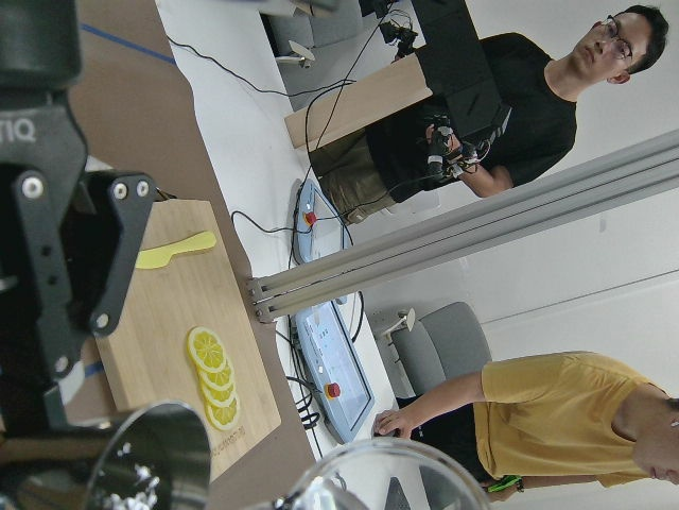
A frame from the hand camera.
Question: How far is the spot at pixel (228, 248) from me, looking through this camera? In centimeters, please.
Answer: ~71.8 cm

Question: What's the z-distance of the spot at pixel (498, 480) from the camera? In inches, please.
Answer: ~64.2 in

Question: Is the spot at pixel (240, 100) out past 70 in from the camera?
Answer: no

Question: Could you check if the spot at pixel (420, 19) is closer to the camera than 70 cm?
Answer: no

